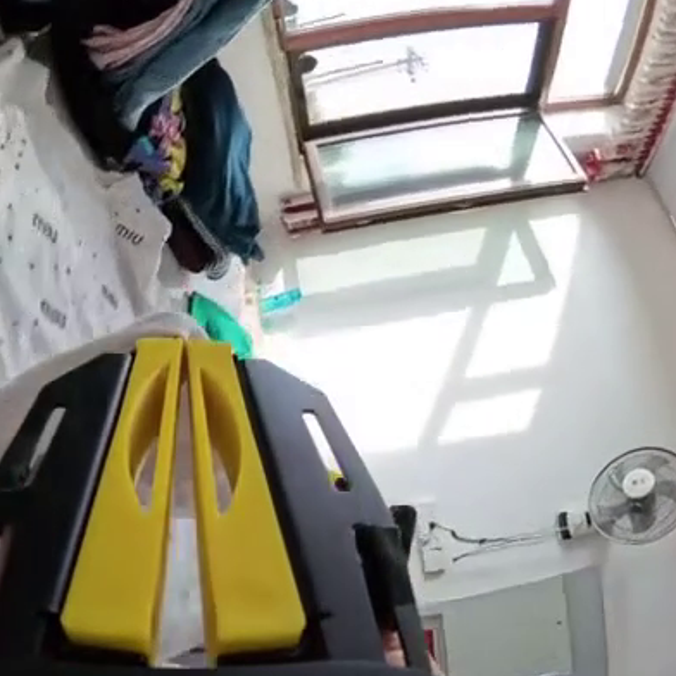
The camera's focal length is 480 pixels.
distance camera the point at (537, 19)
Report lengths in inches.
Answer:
98.6 inches
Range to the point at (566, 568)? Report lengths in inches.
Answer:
92.5 inches
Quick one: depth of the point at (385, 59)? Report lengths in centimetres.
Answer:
261.2 centimetres
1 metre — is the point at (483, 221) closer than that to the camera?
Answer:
no
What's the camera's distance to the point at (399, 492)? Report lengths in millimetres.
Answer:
2515 millimetres
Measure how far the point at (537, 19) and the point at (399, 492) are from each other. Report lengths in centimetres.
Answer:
280.7 centimetres
